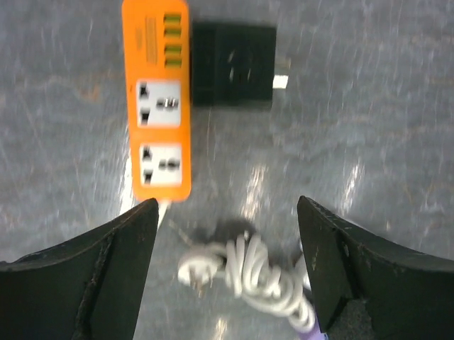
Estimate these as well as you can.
Operator: Seen in the photo, is the adapter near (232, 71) positioned left or right of the power strip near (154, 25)? Format: JSON
Robot: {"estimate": "right"}
Operator: Hey, quick question: would the adapter be narrow enough for the gripper if the fingers open to 2.7cm? Format: JSON
Robot: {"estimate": false}
